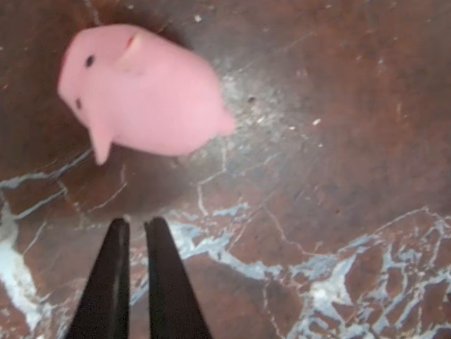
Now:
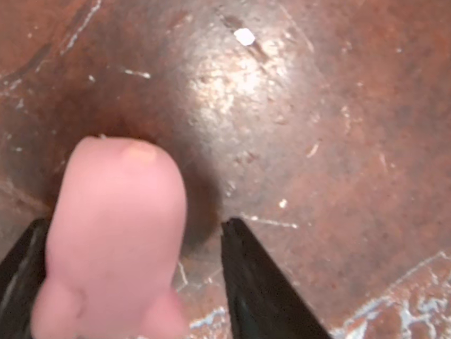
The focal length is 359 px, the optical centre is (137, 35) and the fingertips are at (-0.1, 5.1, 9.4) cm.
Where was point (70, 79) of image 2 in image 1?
out of view
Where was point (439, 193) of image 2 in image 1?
[434, 152]
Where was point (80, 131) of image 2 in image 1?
[182, 8]
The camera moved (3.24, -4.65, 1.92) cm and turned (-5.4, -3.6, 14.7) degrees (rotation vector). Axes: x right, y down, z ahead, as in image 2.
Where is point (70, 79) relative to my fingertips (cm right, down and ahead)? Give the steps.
Same point in image 1: out of view, so can't triangulate
Depth: about 9.0 cm
Right of the camera = (x - centre x) * depth / focal length = (70 - 137) * 9.0 / 359 = -1.7 cm
Down from the camera = (y - centre y) * depth / focal length = (79 - 35) * 9.0 / 359 = 1.1 cm
Offset = (right, down, depth) - fingertips = (-1.7, 1.1, 9.0) - (-0.1, 5.1, 9.4) = (-1.6, -4.0, -0.4) cm
Between the fingers? no
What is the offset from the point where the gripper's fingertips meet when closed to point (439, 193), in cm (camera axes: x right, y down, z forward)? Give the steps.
Same point in image 1: (434, 152)
Lens distortion: small
Without the rotation = (434, 152) rotated by (5.4, 3.6, -14.7) degrees = (486, 37)
Shift in y = 37 - 193 = -156 px
Pixels from centre = 37 - 35 = 2 px
Depth = (focal length * move down - pixels from centre * move ahead) / shift = (359 * (-4.65) - 2 * 1.92) / (-156) = (-1669.35 - 3.84) / (-156) = -1673.19 / (-156) = 10.7 cm
Right of the camera: about 9.0 cm
Down from the camera: about 4.4 cm
Offset = (right, down, depth) - fingertips = (9.0, 4.4, 10.7) - (-0.1, 5.1, 9.4) = (9.1, -0.7, 1.3) cm
Between the fingers? no
